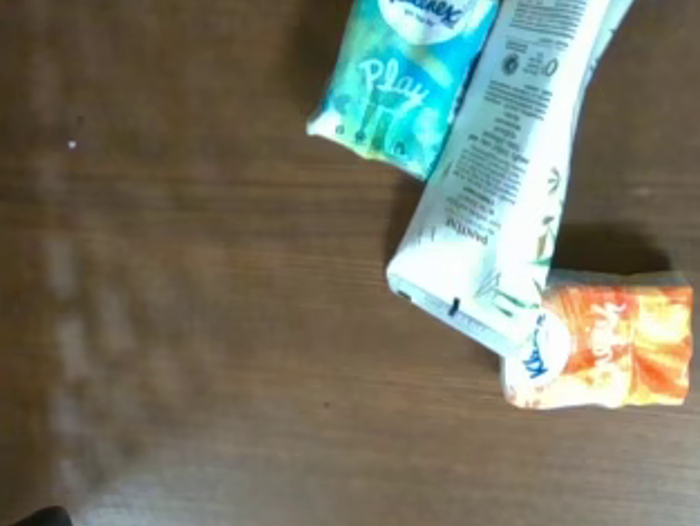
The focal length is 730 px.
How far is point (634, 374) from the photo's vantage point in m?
0.280

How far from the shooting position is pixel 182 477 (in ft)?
1.160

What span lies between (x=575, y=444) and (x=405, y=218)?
126 millimetres

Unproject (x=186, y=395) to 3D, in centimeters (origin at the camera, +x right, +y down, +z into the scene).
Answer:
(-7.4, 6.1, 34.6)

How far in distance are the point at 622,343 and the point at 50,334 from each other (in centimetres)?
25.7

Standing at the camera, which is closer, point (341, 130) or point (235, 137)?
point (341, 130)

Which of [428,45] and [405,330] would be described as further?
[405,330]

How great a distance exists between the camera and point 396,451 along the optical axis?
33.0 centimetres

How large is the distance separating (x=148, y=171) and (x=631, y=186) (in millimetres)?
208

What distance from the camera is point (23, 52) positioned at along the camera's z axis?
0.336 meters

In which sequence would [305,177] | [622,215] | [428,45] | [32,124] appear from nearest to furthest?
1. [428,45]
2. [622,215]
3. [305,177]
4. [32,124]

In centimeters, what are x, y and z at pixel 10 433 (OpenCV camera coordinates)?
(-16.1, 8.2, 36.7)

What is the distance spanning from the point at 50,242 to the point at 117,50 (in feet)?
0.300

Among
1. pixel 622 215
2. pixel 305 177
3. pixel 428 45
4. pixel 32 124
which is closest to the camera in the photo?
pixel 428 45

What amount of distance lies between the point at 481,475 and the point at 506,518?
0.078 ft

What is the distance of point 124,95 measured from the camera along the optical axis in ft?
1.082

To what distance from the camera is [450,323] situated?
0.962 feet

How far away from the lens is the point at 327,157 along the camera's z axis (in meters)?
0.316

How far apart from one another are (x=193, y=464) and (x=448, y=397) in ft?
0.413

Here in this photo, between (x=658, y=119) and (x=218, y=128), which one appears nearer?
(x=658, y=119)

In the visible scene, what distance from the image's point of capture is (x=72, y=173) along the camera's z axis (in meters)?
0.340

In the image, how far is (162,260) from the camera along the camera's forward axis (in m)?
0.338

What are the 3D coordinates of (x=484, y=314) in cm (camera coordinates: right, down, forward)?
(5.3, 2.0, 27.8)
